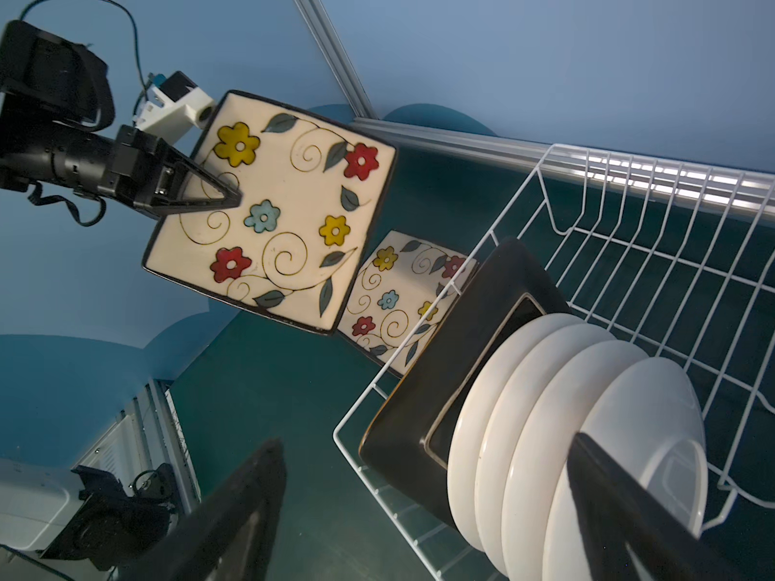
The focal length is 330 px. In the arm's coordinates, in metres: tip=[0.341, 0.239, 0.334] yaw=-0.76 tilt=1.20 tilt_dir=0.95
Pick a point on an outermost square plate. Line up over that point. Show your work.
Outermost square plate: pixel (511, 293)
Going straight down, the gripper lands at: (506, 520)
Offset right in the image: about 0.032 m
Offset up in the image: about 0.134 m
Image right, in the arm's axes = (cos(yaw), sin(yaw)) = (cos(-0.76), sin(-0.76)) = (0.725, -0.689)
Image up, in the arm's axes = (-sin(yaw), cos(yaw)) = (0.689, 0.725)
Move = offset right * image right + offset up * image up = 0.032 * (0.725, -0.689) + 0.134 * (0.689, 0.725) = (0.116, 0.075) m
Goal = tip + move = (0.341, 0.239) + (0.116, 0.075) = (0.457, 0.314) m
Length of the move = sqrt(0.116^2 + 0.075^2) = 0.138 m
Lined up before the move (within 0.02 m)? 0.138 >= 0.02, so no
